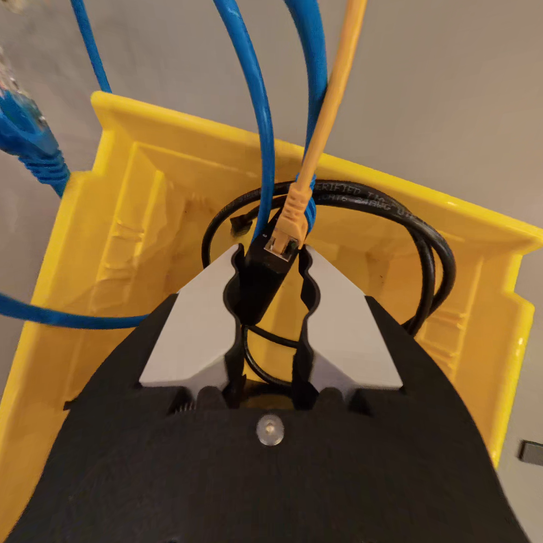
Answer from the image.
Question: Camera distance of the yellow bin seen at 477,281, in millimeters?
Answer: 132 millimeters

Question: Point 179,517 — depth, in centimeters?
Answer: 3.9 centimeters

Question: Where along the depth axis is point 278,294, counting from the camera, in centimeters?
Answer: 20.2 centimeters

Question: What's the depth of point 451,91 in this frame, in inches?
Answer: 8.5 inches

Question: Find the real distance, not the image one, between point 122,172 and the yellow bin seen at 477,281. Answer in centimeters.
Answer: 20.0 centimeters

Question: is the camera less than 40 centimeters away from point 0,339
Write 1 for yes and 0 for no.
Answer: 1

